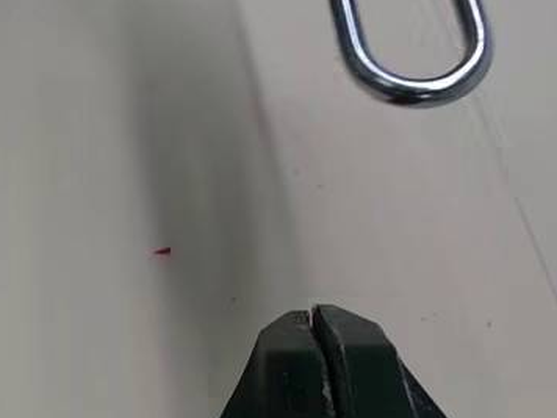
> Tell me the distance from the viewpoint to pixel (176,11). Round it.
Depth: 30 cm.
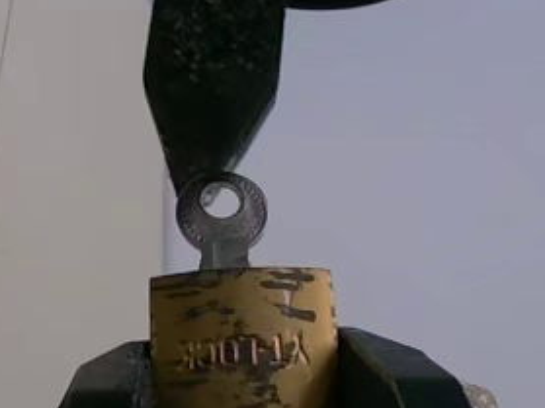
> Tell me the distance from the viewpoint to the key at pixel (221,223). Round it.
Depth: 12 cm.
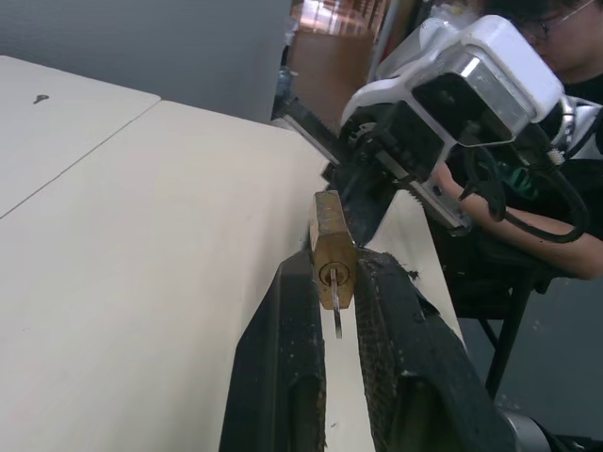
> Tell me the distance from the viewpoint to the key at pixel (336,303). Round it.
Depth: 9 cm.
